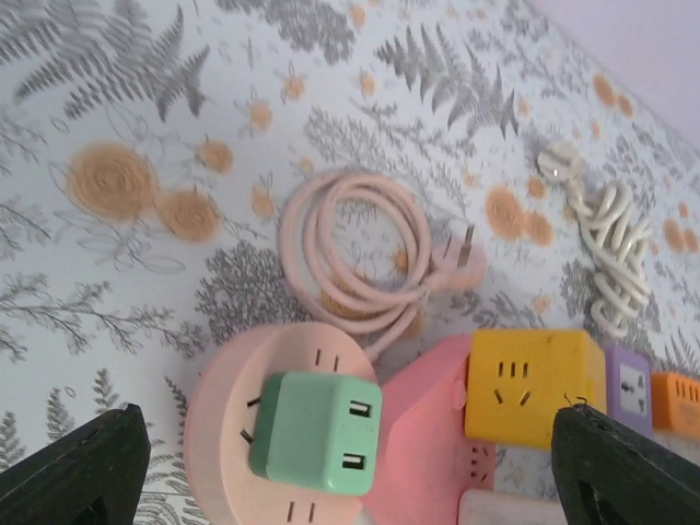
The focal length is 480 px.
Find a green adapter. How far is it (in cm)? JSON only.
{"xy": [315, 434], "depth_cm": 16.6}
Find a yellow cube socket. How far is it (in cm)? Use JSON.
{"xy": [535, 366], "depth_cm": 24.0}
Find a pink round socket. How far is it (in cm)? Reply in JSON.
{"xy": [306, 347], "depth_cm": 21.8}
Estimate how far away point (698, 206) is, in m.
0.58
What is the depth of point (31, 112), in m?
0.23
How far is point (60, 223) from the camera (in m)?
0.22
